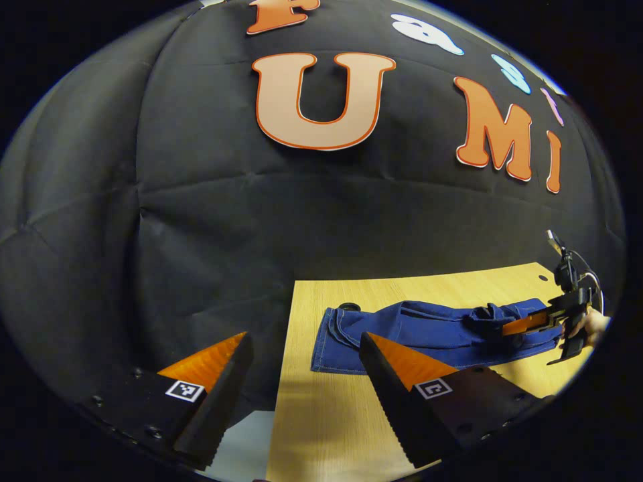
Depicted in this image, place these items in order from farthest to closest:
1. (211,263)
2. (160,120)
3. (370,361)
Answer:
1. (211,263)
2. (160,120)
3. (370,361)

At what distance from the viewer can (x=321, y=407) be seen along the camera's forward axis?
0.835 feet

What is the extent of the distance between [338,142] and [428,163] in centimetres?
23.2

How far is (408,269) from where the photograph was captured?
642 mm

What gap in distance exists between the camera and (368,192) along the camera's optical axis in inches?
20.03

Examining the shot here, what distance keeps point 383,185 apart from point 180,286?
2.050 feet

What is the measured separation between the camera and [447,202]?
0.513 meters

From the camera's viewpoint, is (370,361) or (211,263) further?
(211,263)

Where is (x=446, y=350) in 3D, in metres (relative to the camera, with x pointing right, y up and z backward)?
(0.290, -0.275, -0.364)

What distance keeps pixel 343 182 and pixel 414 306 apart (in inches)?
14.77

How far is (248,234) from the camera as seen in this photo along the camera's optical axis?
0.545 metres

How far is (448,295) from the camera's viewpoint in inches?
22.26

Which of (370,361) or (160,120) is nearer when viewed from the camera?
(370,361)

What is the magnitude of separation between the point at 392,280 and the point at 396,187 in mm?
336

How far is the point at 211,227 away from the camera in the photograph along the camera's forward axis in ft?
1.627

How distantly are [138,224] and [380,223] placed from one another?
0.624 metres

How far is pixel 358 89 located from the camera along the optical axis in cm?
35.7

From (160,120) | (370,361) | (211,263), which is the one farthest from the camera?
(211,263)

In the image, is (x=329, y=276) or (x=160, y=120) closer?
(x=160, y=120)

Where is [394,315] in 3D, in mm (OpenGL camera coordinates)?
(173, -194, -449)

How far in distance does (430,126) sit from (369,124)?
0.526 feet

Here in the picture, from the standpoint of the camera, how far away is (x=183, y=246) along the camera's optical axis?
476 mm

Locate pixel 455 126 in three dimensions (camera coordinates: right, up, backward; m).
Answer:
(0.350, 0.330, -0.391)
